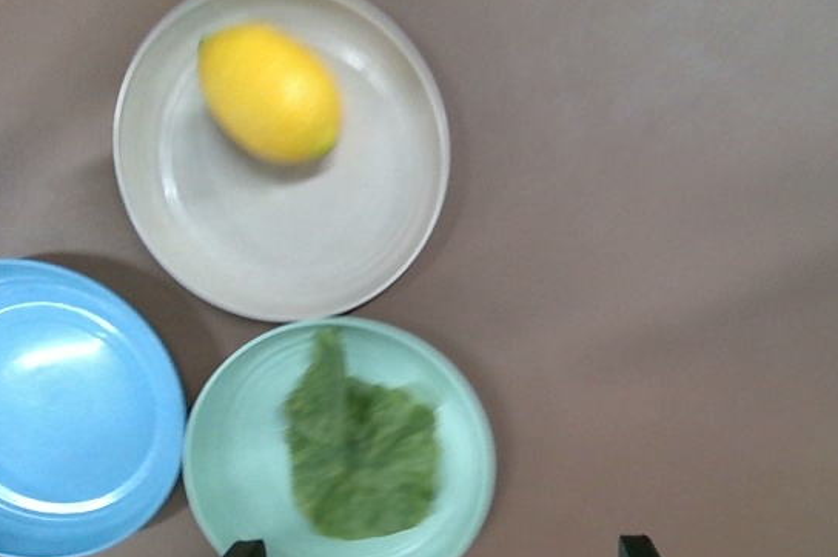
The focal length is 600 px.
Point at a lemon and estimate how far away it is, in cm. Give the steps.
Position in the image: (268, 86)
Endpoints: (212, 114), (330, 71)
Span in pixels = sqrt((330 - 212)^2 + (114 - 71)^2) = 126 px
Real span: about 7.0 cm
Depth = focal length * real span / span in pixels = 600 * 7.0 / 126 = 33.3 cm
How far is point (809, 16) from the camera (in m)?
0.370
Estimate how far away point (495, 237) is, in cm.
38.8
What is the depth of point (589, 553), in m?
0.425
